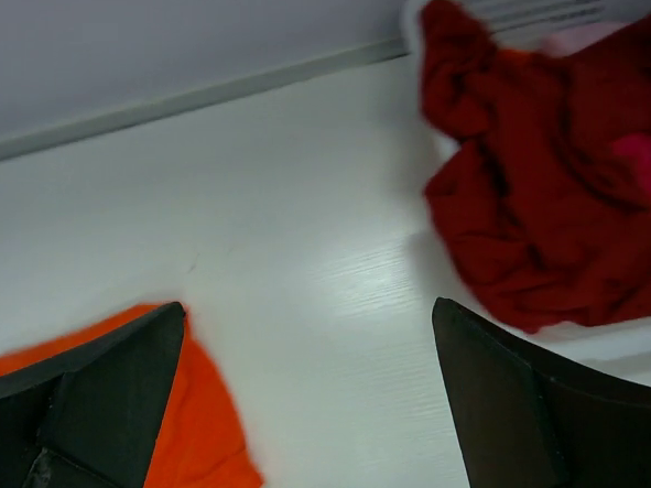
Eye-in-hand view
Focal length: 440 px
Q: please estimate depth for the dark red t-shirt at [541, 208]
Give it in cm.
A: About 33.2 cm
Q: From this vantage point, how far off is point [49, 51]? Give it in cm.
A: About 41.7 cm
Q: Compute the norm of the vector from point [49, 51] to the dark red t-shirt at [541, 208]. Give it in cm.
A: About 46.7 cm
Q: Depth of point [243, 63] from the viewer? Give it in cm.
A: About 49.3 cm
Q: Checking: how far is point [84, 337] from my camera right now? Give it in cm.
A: About 45.2 cm
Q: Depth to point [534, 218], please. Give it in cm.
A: About 32.9 cm
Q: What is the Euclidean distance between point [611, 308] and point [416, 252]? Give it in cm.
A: About 17.6 cm
